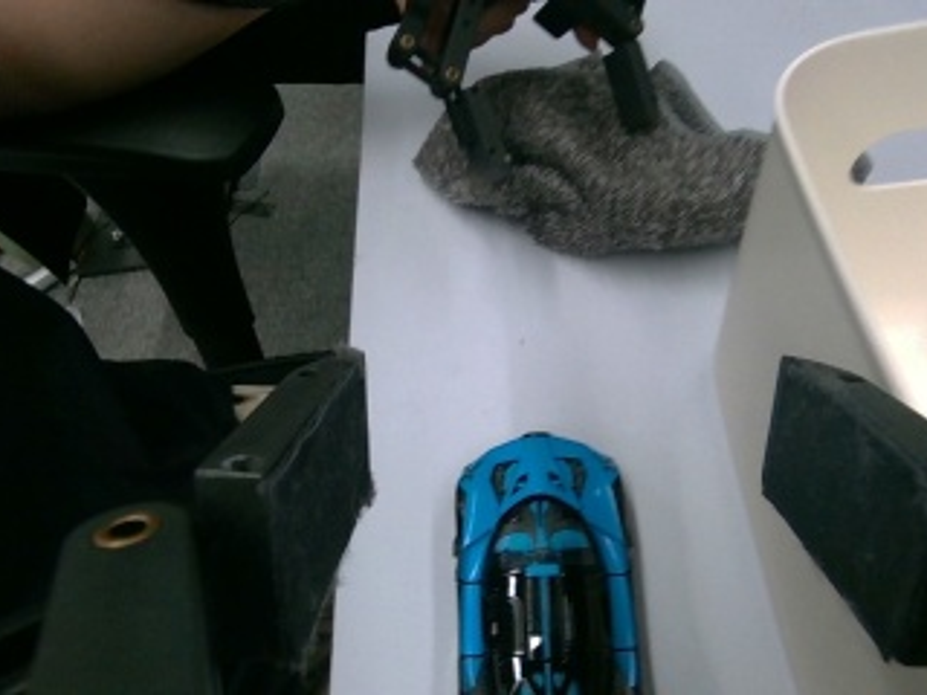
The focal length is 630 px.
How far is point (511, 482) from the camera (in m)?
0.252
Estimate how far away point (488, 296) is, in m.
0.328
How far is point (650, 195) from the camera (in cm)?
29.1
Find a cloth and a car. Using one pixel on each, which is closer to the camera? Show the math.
Cloth: at (589, 160), depth: about 30.6 cm
Car: at (546, 577), depth: about 22.1 cm
Compare the depths: 22.1 < 30.6
Closer: car
